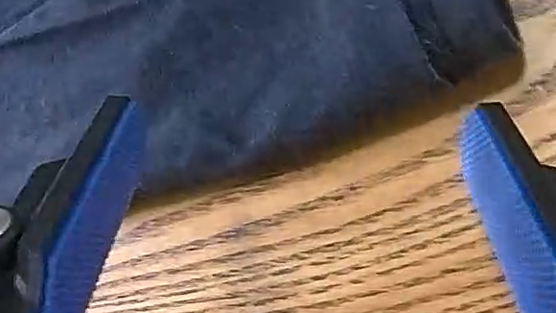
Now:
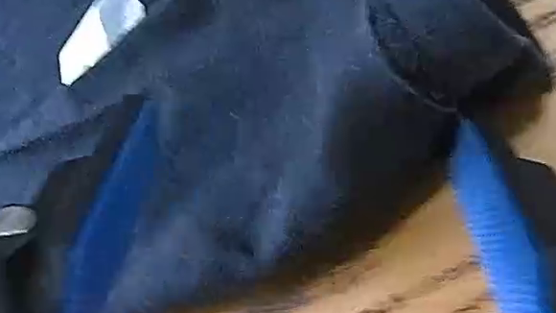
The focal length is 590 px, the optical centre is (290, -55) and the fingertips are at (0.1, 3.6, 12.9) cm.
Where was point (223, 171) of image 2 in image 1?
[221, 74]
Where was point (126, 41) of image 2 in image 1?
out of view
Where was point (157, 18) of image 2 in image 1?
out of view
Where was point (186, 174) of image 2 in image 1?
[185, 73]
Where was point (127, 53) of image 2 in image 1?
out of view
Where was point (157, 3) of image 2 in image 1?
out of view
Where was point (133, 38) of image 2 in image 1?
out of view
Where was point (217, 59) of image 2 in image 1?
out of view
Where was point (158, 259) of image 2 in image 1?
[153, 146]
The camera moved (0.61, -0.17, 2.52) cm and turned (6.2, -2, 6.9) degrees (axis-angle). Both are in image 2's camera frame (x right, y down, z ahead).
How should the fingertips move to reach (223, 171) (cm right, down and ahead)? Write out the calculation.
Same point in image 1: (221, 74)
Lens distortion: too large to triangulate
Depth by eye ≈ 14.5 cm
Right of the camera ≈ -1.7 cm
Down from the camera ≈ 5.9 cm
From the fingertips = (right, down, depth) − fingertips = (-1.7, 5.9, 14.5) − (0.1, 3.6, 12.9) = (-1.8, 2.3, 1.6) cm
Between the fingers? no
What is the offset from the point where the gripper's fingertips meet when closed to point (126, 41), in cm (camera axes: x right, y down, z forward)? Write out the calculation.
Same point in image 1: out of view, so can't triangulate
Depth by eye ≈ 18.1 cm
Right of the camera ≈ -5.2 cm
Down from the camera ≈ 3.1 cm
From the fingertips = (right, down, depth) − fingertips = (-5.2, 3.1, 18.1) − (0.1, 3.6, 12.9) = (-5.3, -0.5, 5.2) cm
Between the fingers? no
